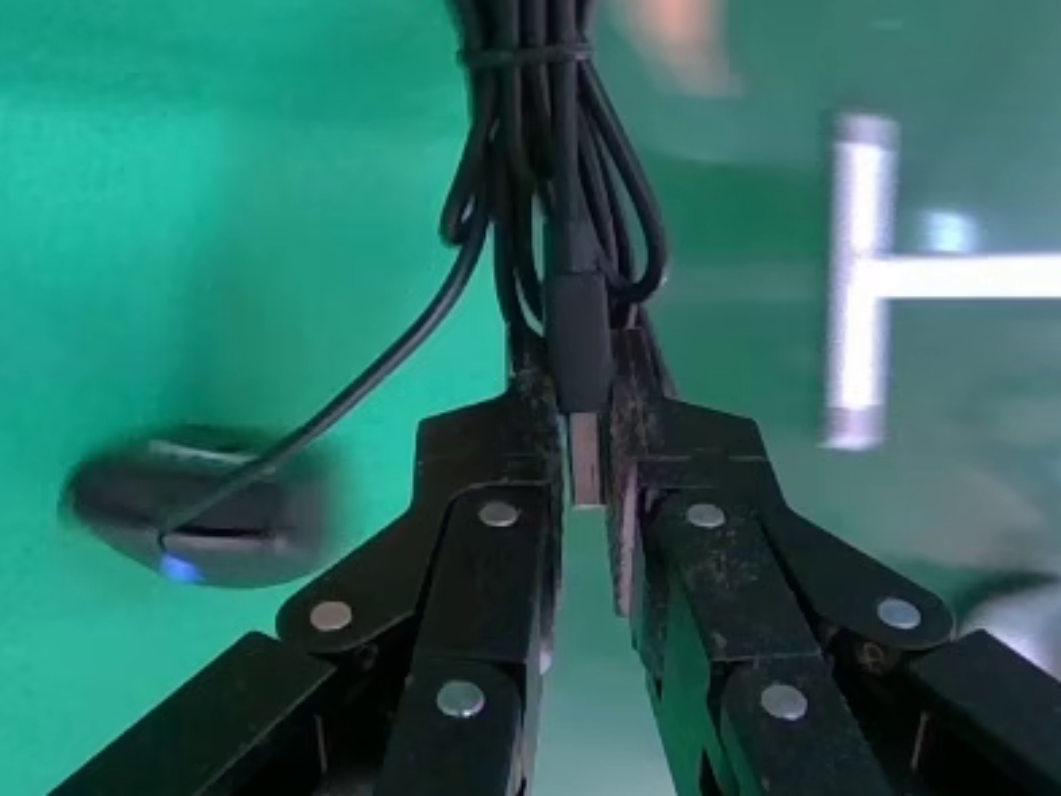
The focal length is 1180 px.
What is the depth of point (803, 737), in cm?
8.4
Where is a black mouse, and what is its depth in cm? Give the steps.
Location: (249, 546)
Edge pixels: (66, 507), (328, 507)
Apparent span = 328 − 66 = 262 px
Actual span ≈ 6.8 cm
Depth = focal length × actual span / apparent span = 1180 × 6.8 / 262 = 30.6 cm
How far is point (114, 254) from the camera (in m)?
0.313
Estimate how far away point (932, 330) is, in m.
0.566
